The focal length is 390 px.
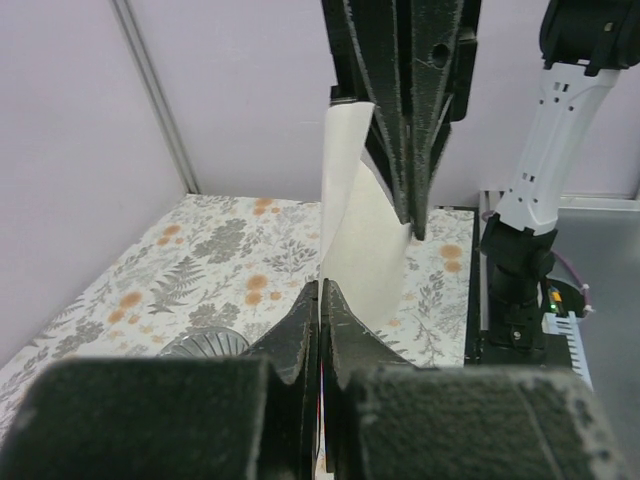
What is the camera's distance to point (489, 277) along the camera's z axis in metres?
0.631

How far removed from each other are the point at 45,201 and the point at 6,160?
0.292 feet

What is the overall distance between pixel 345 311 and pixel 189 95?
3.002 feet

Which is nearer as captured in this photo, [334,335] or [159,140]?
[334,335]

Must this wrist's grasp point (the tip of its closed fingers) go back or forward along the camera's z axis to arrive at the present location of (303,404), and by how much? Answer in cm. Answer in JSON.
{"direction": "back", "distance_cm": 8.9}

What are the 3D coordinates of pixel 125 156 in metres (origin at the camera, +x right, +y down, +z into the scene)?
(-0.438, -0.185, 0.849)

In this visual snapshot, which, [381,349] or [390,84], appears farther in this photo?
[390,84]

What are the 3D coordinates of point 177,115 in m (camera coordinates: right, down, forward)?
(-0.356, -0.302, 0.935)

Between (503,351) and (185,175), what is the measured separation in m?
0.848

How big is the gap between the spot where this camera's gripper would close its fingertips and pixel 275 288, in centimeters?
55.5

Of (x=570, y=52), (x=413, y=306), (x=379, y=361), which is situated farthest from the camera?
(x=413, y=306)

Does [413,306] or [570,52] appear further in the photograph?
[413,306]

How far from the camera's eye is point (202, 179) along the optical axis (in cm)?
103.8

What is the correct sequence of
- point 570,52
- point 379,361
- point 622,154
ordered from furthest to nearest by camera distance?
point 622,154, point 570,52, point 379,361

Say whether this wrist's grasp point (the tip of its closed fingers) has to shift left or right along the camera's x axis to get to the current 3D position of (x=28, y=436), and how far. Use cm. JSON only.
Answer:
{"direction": "left", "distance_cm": 2.2}

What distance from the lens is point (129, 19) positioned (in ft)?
2.642

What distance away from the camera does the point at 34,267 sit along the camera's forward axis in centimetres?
68.4

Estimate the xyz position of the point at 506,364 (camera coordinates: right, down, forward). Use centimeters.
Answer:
(24.0, 16.4, 51.7)

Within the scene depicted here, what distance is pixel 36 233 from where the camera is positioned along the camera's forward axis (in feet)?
2.234

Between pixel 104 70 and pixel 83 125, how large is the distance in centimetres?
12.6

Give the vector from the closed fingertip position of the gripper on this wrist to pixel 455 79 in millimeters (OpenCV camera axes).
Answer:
(68, -102, 50)

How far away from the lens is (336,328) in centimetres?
9.8

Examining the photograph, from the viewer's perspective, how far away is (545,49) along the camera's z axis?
41.5 centimetres

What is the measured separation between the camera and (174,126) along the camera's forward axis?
952 millimetres

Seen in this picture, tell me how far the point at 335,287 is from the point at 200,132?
2.992 ft

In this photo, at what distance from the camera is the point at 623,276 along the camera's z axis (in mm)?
605

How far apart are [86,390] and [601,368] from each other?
2.000ft
